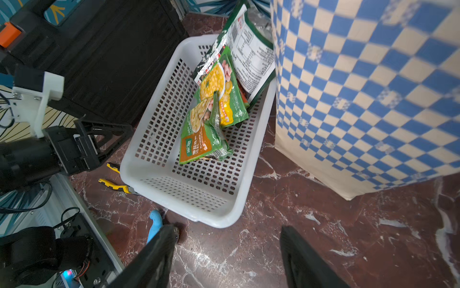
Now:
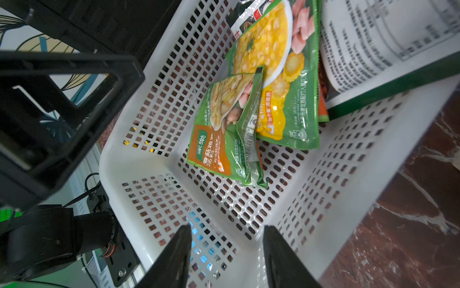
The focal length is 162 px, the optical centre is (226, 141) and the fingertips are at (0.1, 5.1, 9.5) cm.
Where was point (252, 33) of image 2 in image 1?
[207, 79]
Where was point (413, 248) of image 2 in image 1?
[266, 190]
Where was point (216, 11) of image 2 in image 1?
[184, 73]
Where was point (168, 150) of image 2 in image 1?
[164, 161]
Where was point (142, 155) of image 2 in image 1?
[148, 164]
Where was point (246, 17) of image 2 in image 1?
[201, 73]
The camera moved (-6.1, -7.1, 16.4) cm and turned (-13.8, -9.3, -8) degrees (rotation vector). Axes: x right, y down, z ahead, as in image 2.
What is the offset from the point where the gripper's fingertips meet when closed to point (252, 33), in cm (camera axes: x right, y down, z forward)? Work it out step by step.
Same point in image 1: (207, 79)
Lens distortion: small
Without the rotation = (207, 79) rotated by (13.8, 9.3, 8) degrees = (246, 28)
Shift in x = 246 - 252 = -6 px, too small to triangulate
Depth ≈ 18.5 cm
Right of the camera ≈ 3.1 cm
Down from the camera ≈ -11.6 cm
From the fingertips = (right, down, depth) - fingertips = (3.1, -11.6, 18.5) - (0.1, 5.1, 9.5) = (3.0, -16.7, 9.0) cm
Between the fingers? no
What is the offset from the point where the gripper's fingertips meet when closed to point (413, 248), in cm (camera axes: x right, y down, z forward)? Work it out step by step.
Same point in image 1: (266, 190)
Lens distortion: small
Without the rotation = (266, 190) rotated by (13.8, 9.3, 8) degrees = (288, 158)
Shift in x = 288 - 413 = -125 px
Pixels from centre = 288 - 226 = 62 px
Depth = (focal length * move right - pixels from centre * move ahead) / shift = (162 * (-6.1) - 62 * 16.4) / (-125) = (-988.2 - 1016.8) / (-125) = -2005 / (-125) = 16.0 cm
Right of the camera ≈ 18.6 cm
Down from the camera ≈ 9.8 cm
From the fingertips = (right, down, depth) - fingertips = (18.6, 9.8, 16.0) - (0.1, 5.1, 9.5) = (18.5, 4.7, 6.5) cm
Between the fingers? no
